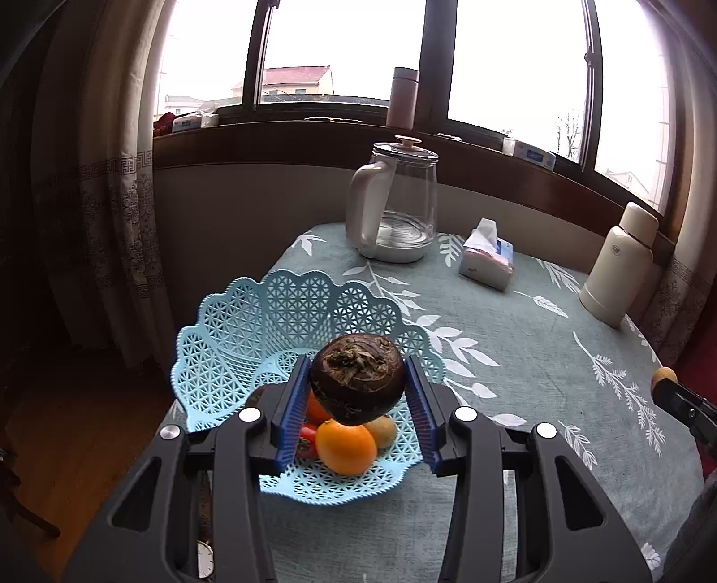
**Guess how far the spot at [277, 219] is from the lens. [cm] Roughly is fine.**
Its depth is about 70 centimeters.

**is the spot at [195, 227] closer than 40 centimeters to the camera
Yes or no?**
no

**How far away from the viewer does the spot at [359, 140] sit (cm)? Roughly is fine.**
It's about 57 centimeters away.

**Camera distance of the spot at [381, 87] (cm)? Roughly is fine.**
The depth is 62 centimeters.

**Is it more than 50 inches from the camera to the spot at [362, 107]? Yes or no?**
no

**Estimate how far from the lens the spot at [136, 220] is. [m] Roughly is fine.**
I'd estimate 0.61 meters.

